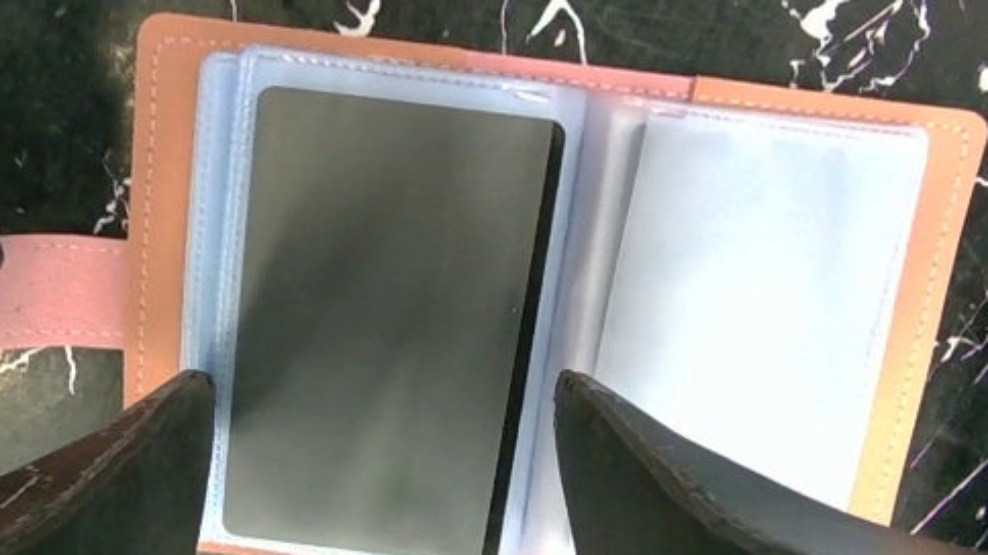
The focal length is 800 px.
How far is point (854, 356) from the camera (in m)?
0.155
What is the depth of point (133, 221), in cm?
15.0
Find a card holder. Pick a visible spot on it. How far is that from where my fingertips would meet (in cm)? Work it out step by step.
Where the fingertips would meet: pixel (386, 398), depth ~ 14.9 cm
Card holder: pixel (707, 256), depth ~ 14.9 cm
Ahead = object depth - fingertip depth = 14.9 - 14.9 = 0.0 cm
Right of the fingertips ~ 6.0 cm
Down from the fingertips ~ -2.7 cm
Total distance = sqrt(ahead**2 + right**2 + down**2) = sqrt(0.0**2 + 6.0**2 + (-2.7)**2) = 6.6 cm
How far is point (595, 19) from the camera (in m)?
0.149
